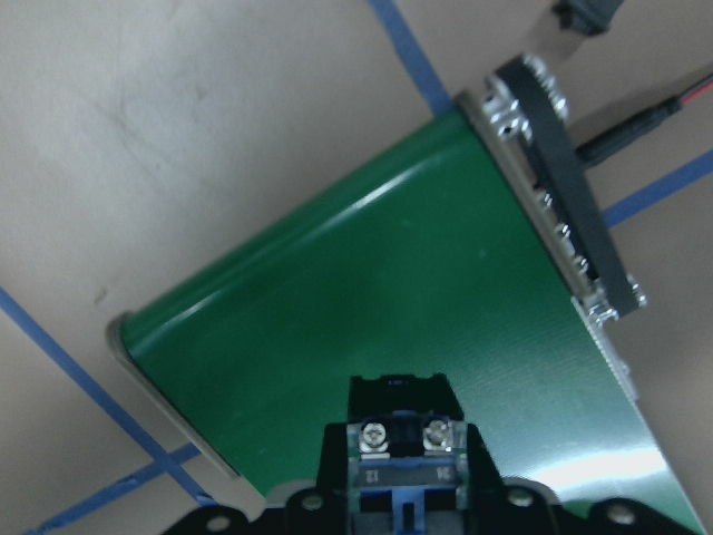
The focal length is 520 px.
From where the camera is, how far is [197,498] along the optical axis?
12.45 inches

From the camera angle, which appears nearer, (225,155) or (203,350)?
(203,350)

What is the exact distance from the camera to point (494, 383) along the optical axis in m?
0.196

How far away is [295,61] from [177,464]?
0.235 metres

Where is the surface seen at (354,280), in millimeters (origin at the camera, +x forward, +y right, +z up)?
(181, -2, -4)

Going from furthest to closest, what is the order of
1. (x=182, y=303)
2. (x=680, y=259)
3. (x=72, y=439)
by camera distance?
(x=72, y=439) → (x=680, y=259) → (x=182, y=303)

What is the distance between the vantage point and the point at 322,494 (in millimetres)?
115

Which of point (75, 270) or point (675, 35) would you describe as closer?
point (675, 35)

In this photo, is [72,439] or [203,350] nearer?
[203,350]

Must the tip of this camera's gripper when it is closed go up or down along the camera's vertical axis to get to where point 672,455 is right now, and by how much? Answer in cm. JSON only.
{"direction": "down", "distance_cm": 5.0}

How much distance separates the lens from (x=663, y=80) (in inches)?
8.69

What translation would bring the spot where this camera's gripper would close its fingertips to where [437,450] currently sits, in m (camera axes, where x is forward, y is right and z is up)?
(-0.038, 0.006, 0.015)

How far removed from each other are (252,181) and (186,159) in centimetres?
3.1

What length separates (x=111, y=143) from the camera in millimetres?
236

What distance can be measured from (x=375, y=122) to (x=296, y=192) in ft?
0.159

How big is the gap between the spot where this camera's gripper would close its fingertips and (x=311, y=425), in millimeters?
54

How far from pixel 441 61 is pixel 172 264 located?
159 mm

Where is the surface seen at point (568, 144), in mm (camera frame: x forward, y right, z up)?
(167, 68, 40)

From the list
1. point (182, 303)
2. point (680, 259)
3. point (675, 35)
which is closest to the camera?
point (182, 303)

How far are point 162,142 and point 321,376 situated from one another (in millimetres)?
130

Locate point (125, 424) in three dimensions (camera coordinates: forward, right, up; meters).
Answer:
(0.296, -0.134, -0.089)

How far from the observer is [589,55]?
0.218 m

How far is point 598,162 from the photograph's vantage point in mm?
227

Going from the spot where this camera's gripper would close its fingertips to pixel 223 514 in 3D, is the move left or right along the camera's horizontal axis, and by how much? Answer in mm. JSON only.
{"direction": "left", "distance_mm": 41}

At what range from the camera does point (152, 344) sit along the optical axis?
0.628 ft

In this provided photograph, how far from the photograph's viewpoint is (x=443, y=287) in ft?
0.594

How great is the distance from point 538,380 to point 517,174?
0.080m
